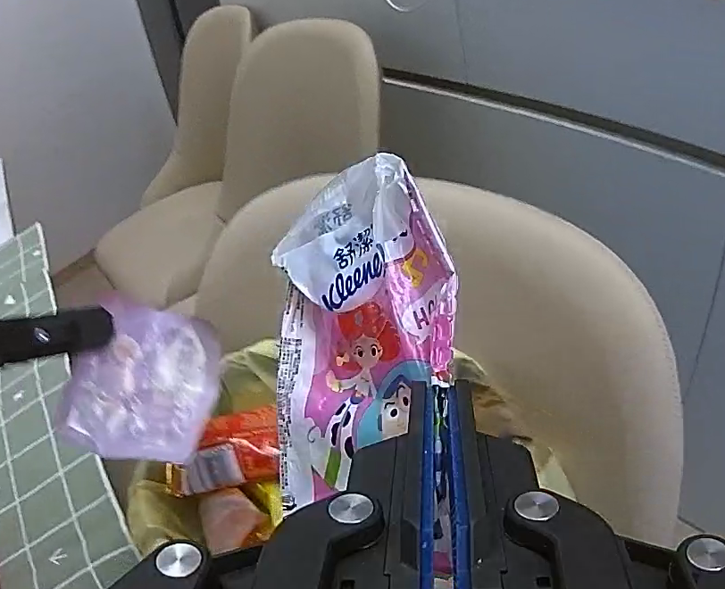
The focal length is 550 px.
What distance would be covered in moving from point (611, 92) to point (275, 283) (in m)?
0.458

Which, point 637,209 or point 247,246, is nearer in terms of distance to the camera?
point 247,246

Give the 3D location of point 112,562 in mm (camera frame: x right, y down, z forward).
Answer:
(-167, 174, 303)

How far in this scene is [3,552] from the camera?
31.5 centimetres

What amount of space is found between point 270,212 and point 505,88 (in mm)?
467

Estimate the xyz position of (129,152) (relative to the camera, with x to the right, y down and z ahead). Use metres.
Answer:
(-0.980, -0.570, 2.099)

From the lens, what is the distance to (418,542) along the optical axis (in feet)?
0.253

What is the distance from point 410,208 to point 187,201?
53.47 inches

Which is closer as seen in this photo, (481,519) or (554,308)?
(481,519)

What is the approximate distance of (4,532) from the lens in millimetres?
329

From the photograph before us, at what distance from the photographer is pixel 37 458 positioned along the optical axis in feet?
1.251

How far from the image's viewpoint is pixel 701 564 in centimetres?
5.9

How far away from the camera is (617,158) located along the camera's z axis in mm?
616

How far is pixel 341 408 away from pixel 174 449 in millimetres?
133

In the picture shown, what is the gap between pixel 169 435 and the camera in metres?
0.235

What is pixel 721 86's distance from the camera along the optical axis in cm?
45.0

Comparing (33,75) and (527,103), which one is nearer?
(527,103)
